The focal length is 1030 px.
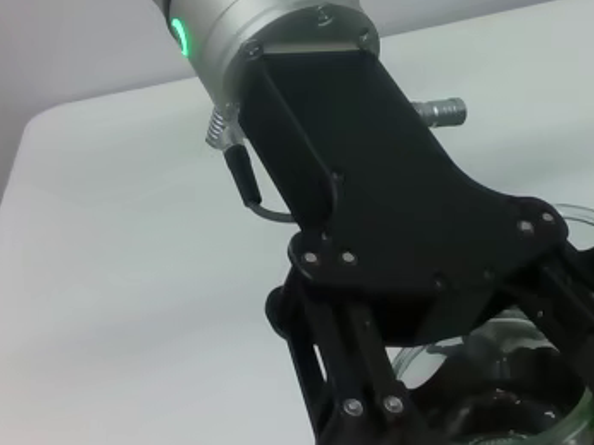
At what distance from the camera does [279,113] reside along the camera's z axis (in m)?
0.340

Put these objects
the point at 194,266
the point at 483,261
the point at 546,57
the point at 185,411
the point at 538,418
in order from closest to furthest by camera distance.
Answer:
1. the point at 483,261
2. the point at 538,418
3. the point at 185,411
4. the point at 194,266
5. the point at 546,57

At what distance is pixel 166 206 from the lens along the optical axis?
0.603 metres

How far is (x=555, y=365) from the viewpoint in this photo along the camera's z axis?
0.372 metres

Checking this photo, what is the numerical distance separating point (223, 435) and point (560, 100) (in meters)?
0.306

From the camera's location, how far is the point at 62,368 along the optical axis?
1.620 ft

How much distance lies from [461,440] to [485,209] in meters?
0.101

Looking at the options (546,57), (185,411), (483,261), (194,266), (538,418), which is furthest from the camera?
(546,57)

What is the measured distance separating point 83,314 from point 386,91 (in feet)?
0.796

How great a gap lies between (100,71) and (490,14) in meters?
0.283

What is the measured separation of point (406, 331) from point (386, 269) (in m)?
0.022

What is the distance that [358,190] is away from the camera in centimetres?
31.3

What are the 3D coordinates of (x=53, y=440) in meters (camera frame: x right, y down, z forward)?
(-0.102, 0.092, 0.453)

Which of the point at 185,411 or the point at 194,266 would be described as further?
the point at 194,266

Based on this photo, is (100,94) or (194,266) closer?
(194,266)

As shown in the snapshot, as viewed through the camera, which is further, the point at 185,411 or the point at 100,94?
the point at 100,94

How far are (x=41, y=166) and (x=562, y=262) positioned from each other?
44.4cm

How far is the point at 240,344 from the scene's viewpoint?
480 mm

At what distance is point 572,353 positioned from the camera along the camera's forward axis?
30.5 centimetres

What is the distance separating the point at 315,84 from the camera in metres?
0.348

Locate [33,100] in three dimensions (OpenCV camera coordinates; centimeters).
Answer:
(-18.7, -8.8, 75.5)

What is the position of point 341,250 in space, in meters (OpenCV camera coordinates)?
(0.013, 0.008, 0.295)

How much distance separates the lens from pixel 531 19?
0.719 meters
